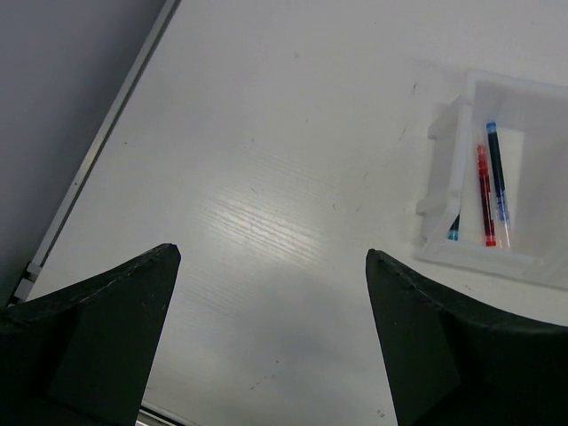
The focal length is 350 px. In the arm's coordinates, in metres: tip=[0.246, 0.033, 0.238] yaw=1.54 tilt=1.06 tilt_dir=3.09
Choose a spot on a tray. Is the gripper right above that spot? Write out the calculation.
Tray: pixel (448, 177)
Where the gripper would land: (271, 270)
Error right in the image: about 0.161 m
Error up in the image: about 0.083 m
Image right, in the arm's axes = (cos(yaw), sin(yaw)) = (cos(1.54), sin(1.54)) = (0.031, 1.000)
Image up, in the arm's axes = (-sin(yaw), cos(yaw)) = (-1.000, 0.031)
Move = error right * image right + error up * image up = 0.161 * (0.031, 1.000) + 0.083 * (-1.000, 0.031) = (-0.078, 0.164) m
New position = tip + move = (0.246, 0.033) + (-0.078, 0.164) = (0.168, 0.197) m
Distance to move = sqrt((-0.078)^2 + 0.164^2) = 0.182 m
Lined up (within 0.02 m)? 0.182 >= 0.02, so no
